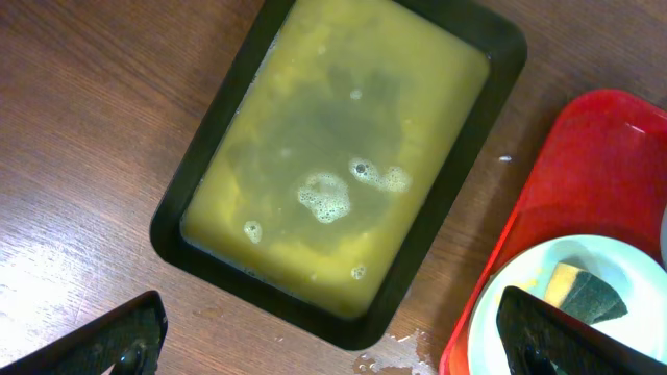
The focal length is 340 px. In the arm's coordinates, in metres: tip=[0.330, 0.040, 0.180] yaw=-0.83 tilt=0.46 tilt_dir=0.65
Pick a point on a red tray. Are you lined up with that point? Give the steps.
Red tray: at (543, 198)
Where the gripper would land: (323, 228)
Gap right in the image ~ 0.191 m
Gap up in the image ~ 0.026 m
Image right, in the arm's axes = (cos(yaw), sin(yaw)) = (cos(-0.83), sin(-0.83)) = (0.675, -0.738)
Image up, in the arm's axes = (-sin(yaw), cos(yaw)) = (0.738, 0.675)
Move = gap right * image right + gap up * image up = 0.191 * (0.675, -0.738) + 0.026 * (0.738, 0.675) = (0.148, -0.123) m
Target = tip + move = (0.330, 0.040) + (0.148, -0.123) = (0.478, -0.083) m
Length of the move = sqrt(0.148**2 + (-0.123)**2) = 0.192 m
Lined up (within 0.02 m)? 0.192 >= 0.02, so no
